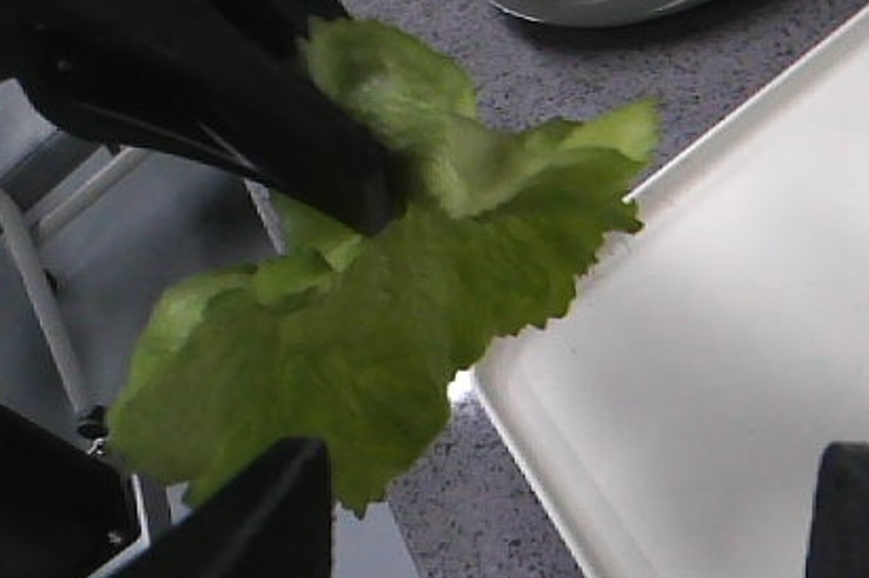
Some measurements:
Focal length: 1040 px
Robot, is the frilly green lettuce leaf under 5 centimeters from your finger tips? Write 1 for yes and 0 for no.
0
